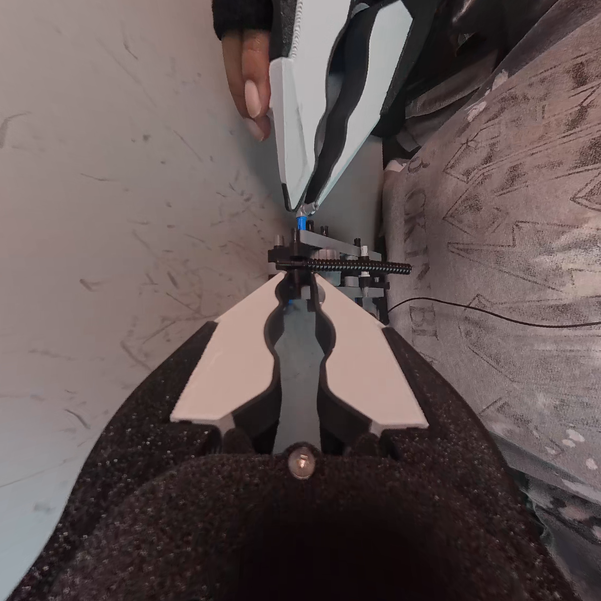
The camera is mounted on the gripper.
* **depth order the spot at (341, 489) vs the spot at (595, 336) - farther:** spot at (595, 336)
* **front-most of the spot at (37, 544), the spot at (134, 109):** spot at (37, 544)
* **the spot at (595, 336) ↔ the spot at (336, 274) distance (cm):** 17.8
